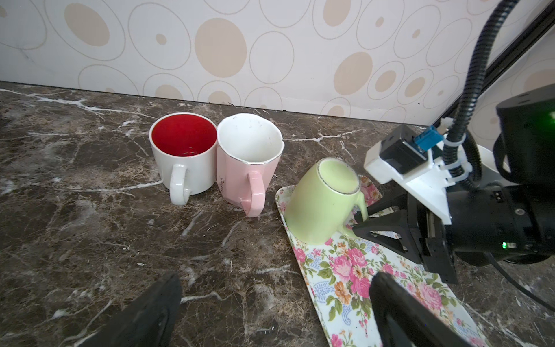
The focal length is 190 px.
- Suppose wrapping paper unrolled sideways across the frame reached the green mug at pixel (326, 194) first and the red-lined mug at pixel (182, 134) second. Which edge, right or left, did it start at?
- Right
- With a dark bar growing down from the image's top, would the red-lined mug at pixel (182, 134) stay uncovered longer than the green mug at pixel (326, 194)?
- No
- Using only one horizontal arrow key, which one, left or right, walks a crosshair from the red-lined mug at pixel (182, 134) onto the green mug at pixel (326, 194)?
- Right
- Pulling a blind down over this picture from the top, which disappears first: the red-lined mug at pixel (182, 134) or the green mug at pixel (326, 194)?
- The red-lined mug
